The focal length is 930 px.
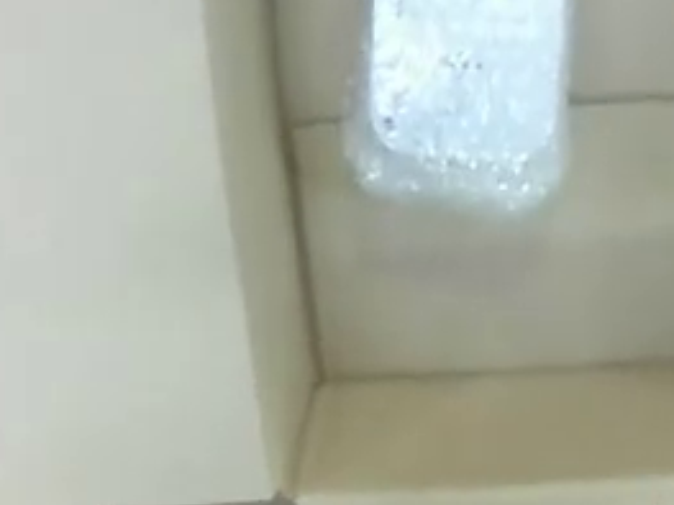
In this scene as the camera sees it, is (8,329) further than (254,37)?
No

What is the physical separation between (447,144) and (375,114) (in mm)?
29

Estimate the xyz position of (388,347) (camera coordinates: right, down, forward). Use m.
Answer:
(0.024, 0.044, 0.433)

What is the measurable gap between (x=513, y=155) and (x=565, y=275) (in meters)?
0.09

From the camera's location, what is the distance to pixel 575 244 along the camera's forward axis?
0.41m

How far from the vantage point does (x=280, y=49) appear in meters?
0.40

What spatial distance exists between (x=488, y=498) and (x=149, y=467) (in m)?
0.13

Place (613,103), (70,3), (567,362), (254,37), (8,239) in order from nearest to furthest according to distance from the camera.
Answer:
(70,3) → (8,239) → (254,37) → (613,103) → (567,362)

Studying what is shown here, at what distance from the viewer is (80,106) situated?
11.74 inches

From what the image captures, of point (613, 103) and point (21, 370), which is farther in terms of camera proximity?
point (613, 103)

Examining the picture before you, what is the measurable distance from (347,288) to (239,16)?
0.472 ft

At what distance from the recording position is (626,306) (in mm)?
413

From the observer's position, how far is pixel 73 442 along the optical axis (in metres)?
0.33

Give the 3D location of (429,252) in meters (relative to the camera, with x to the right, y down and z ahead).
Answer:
(0.041, 0.000, 0.417)

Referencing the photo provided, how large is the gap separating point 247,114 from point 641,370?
0.709 ft

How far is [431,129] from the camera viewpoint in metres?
0.34

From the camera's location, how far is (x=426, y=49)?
33.5 centimetres

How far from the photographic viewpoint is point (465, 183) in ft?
1.17

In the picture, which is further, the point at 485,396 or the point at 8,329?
the point at 485,396

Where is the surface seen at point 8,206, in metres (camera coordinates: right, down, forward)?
(-0.113, -0.016, 0.307)

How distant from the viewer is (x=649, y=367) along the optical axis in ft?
1.37

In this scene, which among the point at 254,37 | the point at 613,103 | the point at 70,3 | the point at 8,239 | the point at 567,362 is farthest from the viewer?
the point at 567,362
